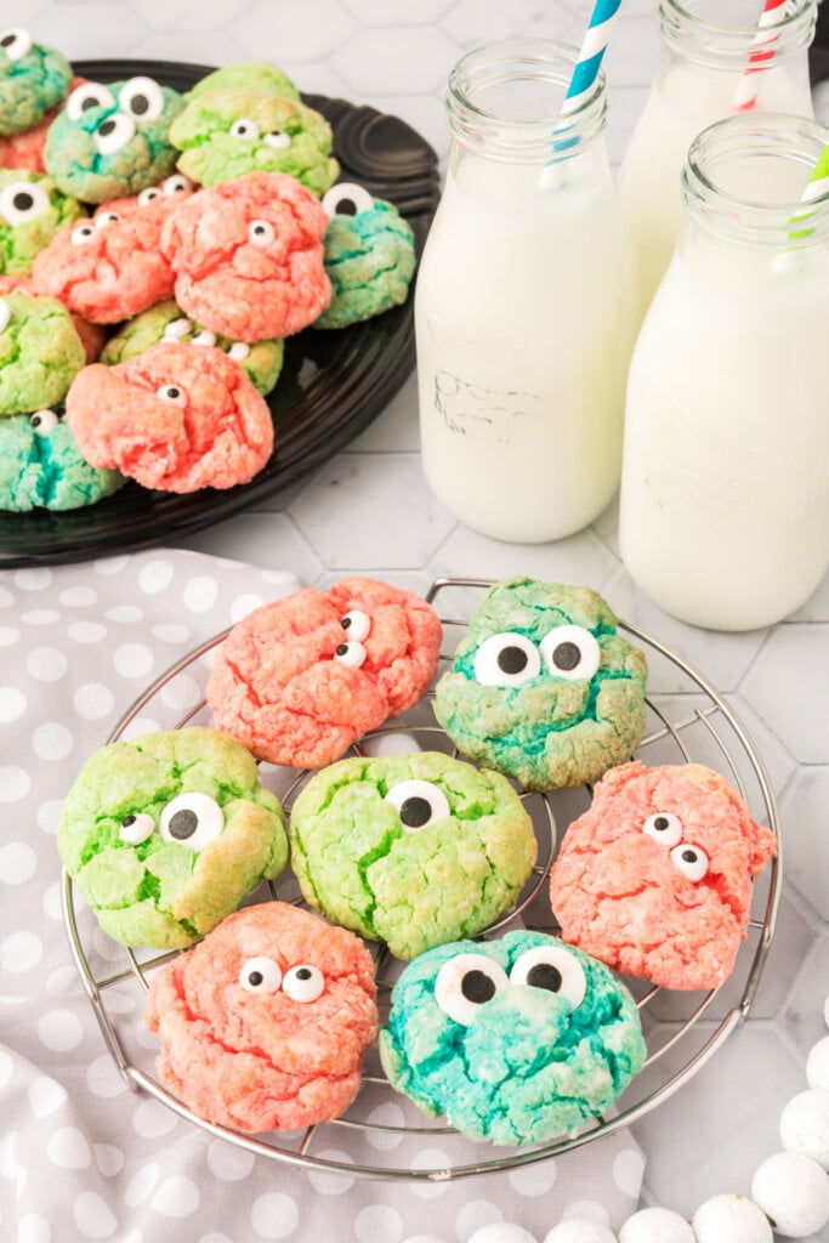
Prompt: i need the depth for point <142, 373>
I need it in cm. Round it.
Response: The camera is 72 cm from point <142, 373>.

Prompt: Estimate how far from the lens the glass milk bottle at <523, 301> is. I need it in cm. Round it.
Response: Maybe 66 cm.

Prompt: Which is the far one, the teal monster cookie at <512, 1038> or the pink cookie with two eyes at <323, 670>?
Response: The pink cookie with two eyes, it's more distant.

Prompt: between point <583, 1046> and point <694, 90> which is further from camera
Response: I think point <694, 90>.

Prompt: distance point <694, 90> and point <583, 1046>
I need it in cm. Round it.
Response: approx 31 cm

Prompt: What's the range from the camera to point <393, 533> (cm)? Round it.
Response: I'd say 76 cm.

